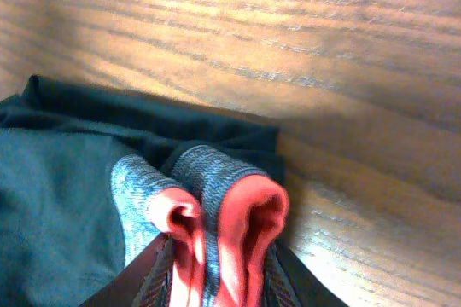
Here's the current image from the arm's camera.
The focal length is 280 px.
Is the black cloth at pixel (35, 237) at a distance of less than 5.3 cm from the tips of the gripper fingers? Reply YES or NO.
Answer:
NO
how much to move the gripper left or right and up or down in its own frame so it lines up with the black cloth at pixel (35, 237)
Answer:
left by 11.0 cm, down by 4.4 cm
